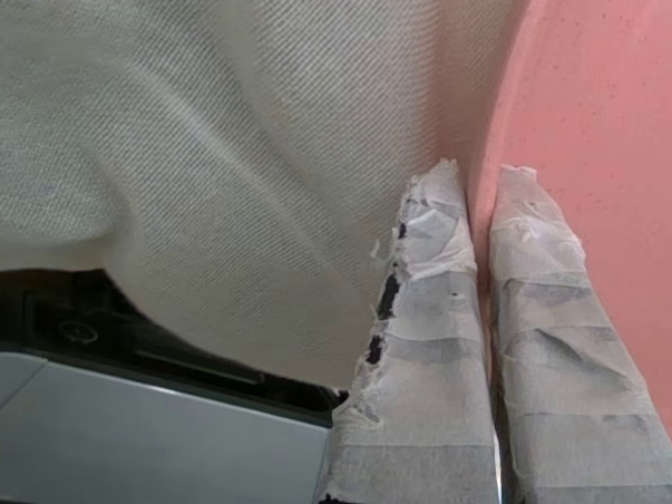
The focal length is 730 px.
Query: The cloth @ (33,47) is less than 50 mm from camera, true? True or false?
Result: false
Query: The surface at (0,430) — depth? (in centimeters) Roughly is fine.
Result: 40 cm
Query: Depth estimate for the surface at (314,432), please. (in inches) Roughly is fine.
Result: 18 in
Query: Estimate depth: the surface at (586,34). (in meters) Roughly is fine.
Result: 0.14 m
